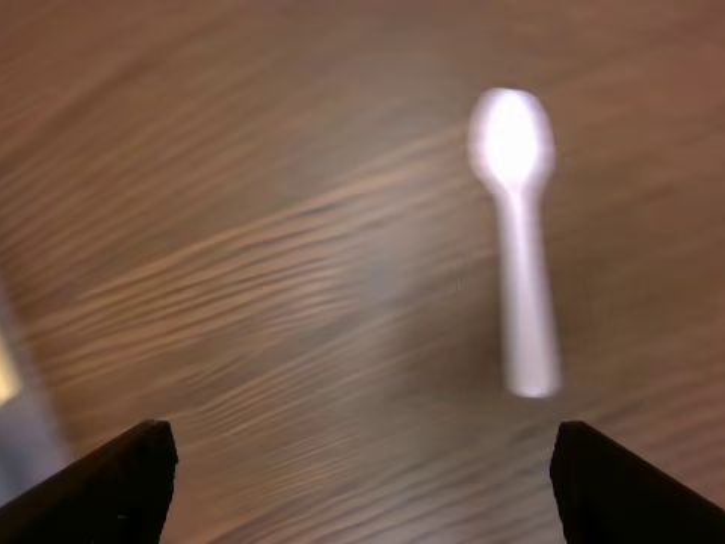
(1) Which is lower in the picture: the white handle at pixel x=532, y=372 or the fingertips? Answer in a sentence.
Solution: In the picture, the fingertips appear lower than the white handle at pixel x=532, y=372.
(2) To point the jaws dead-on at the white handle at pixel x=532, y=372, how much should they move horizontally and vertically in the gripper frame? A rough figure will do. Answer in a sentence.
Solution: It's 9 centimeters right and 9 centimeters down in the gripper's frame.
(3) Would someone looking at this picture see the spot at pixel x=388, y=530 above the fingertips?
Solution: No.
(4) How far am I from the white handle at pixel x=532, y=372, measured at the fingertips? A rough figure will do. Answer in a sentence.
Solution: The gap is 19 centimeters.
